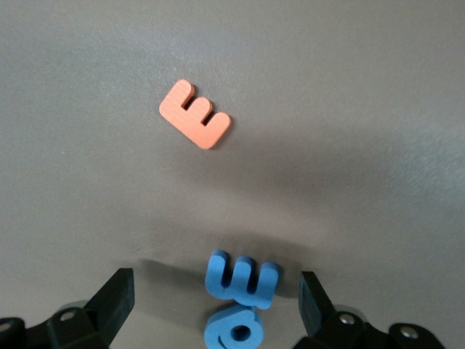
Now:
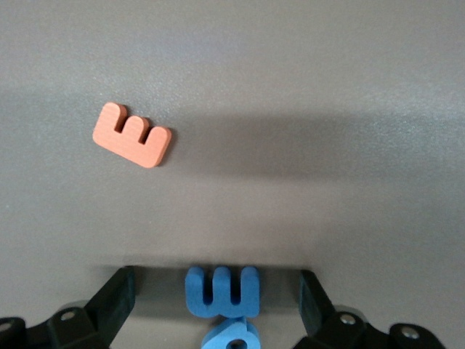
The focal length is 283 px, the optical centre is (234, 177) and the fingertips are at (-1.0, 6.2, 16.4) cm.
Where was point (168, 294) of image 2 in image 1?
[190, 268]
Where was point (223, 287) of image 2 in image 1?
[243, 275]
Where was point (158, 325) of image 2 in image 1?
[173, 294]
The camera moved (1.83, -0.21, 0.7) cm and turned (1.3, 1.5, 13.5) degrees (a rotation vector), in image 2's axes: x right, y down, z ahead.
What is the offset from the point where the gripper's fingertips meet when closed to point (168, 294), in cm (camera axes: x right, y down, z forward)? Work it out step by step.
Match in image 1: (190, 268)
Lens distortion: small
Corrected for the turn = (190, 268) rotated by (-1.3, -1.5, -13.5) degrees = (206, 284)
Shift in x = 206 − 168 = 38 px
Pixels from centre = 206 − 234 = -28 px
Depth = (focal length × move right − pixels from centre × move ahead) ÷ shift = (283 × 1.83 − (-28) × 0.7) ÷ 38 = (517.89 − (-19.6)) ÷ 38 = 537.49 ÷ 38 = 14.1 cm
Right of the camera = (x − centre x) × depth ÷ focal length = (168 − 234) × 14.1 ÷ 283 = -3.3 cm
Down from the camera = (y − centre y) × depth ÷ focal length = (294 − 177) × 14.1 ÷ 283 = 5.8 cm
Offset = (right, down, depth) − fingertips = (-3.3, 5.8, 14.1) − (-1.0, 6.2, 16.4) = (-2.3, -0.4, -2.3) cm
Between the fingers? maybe
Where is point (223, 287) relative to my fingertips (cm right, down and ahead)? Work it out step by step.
Match in image 1: (243, 275)
Lens distortion: small
Corrected for the turn = (243, 275) rotated by (-1.3, -1.5, -13.5) degrees = (259, 278)
Shift in x = 259 − 223 = 36 px
Pixels from centre = 259 − 234 = 25 px
Depth = (focal length × move right − pixels from centre × move ahead) ÷ shift = (283 × 1.83 − 25 × 0.7) ÷ 36 = (517.89 − 17.5) ÷ 36 = 500.39 ÷ 36 = 13.9 cm
Right of the camera = (x − centre x) × depth ÷ focal length = (223 − 234) × 13.9 ÷ 283 = -0.5 cm
Down from the camera = (y − centre y) × depth ÷ focal length = (287 − 177) × 13.9 ÷ 283 = 5.4 cm
Offset = (right, down, depth) − fingertips = (-0.5, 5.4, 13.9) − (-1.0, 6.2, 16.4) = (0.5, -0.8, -2.5) cm
Between the fingers? maybe
